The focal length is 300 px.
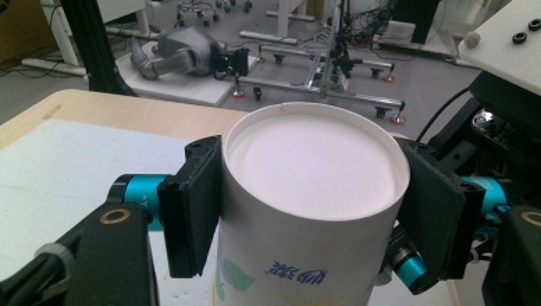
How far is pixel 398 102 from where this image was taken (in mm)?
1603

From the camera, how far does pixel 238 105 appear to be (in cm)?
171.8

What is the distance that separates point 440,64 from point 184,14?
224.5 cm

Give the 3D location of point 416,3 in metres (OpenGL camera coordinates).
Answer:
(1.114, 1.139, -2.252)

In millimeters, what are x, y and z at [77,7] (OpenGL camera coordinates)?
(-635, 478, -1002)

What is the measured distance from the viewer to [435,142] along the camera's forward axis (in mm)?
165

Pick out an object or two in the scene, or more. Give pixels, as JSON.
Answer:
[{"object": "topmost cup", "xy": [312, 162]}]

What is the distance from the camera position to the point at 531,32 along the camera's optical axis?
4.18 inches

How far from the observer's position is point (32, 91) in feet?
5.48

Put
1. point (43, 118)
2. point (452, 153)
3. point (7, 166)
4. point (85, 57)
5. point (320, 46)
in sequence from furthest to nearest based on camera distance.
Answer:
point (320, 46) → point (85, 57) → point (43, 118) → point (7, 166) → point (452, 153)

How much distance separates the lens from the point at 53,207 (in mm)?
304

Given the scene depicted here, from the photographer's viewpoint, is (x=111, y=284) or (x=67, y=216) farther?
(x=67, y=216)

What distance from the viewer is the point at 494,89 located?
0.400ft

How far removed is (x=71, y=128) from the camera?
41.0 centimetres

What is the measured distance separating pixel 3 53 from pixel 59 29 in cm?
44.7

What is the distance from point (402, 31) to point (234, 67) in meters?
1.47

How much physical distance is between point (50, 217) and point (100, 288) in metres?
0.31

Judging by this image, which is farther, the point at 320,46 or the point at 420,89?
the point at 320,46
